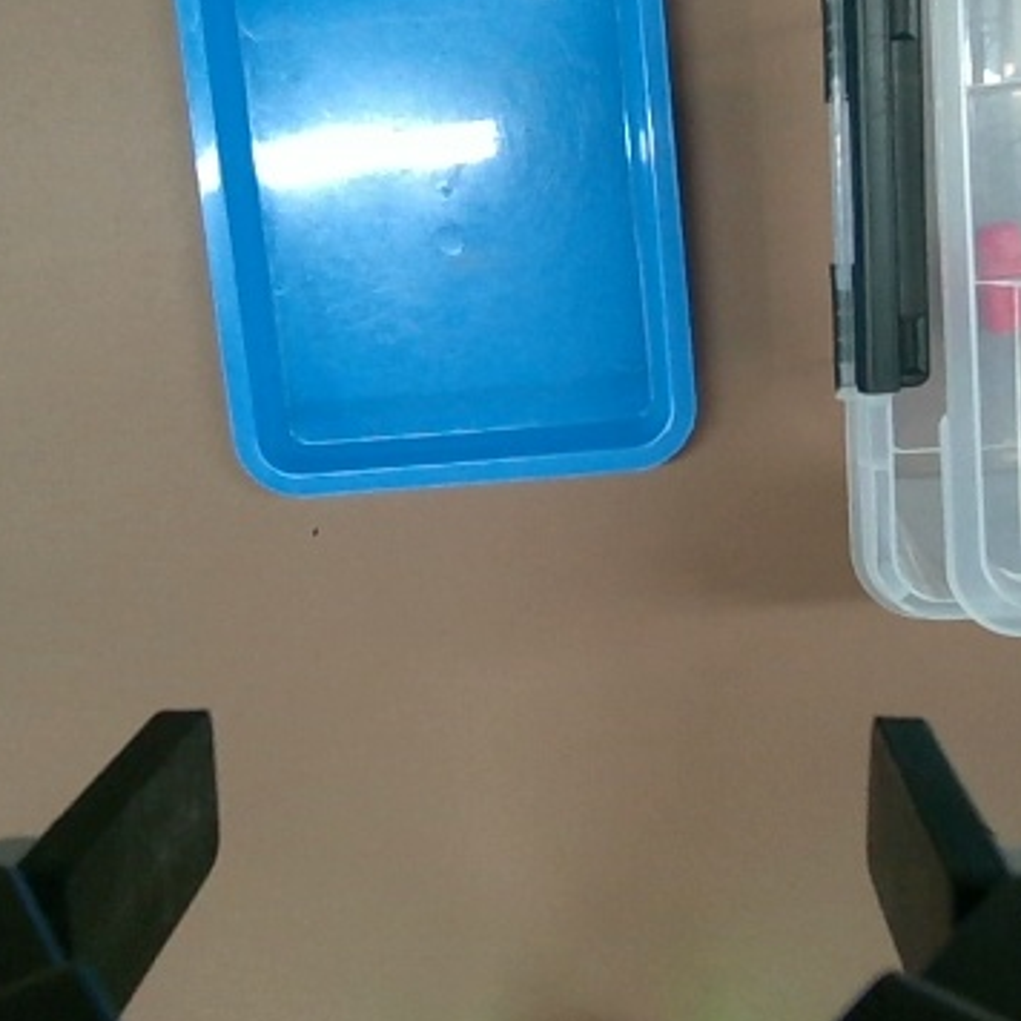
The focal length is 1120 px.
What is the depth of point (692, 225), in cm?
63.5
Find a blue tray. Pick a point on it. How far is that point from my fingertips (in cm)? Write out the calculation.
Where the fingertips would meet: at (541, 782), depth ≈ 16.4 cm
Blue tray: at (425, 55), depth ≈ 62.5 cm
Ahead = object depth − fingertip depth = 62.5 − 16.4 = 46.1 cm
Right of the fingertips ≈ -9.4 cm
Down from the fingertips ≈ -23.5 cm
Total distance = √(ahead² + right² + down²) = √(46.1² + (-9.4)² + (-23.5)²) = 52.6 cm
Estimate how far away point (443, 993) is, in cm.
70.5
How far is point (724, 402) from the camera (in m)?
0.649
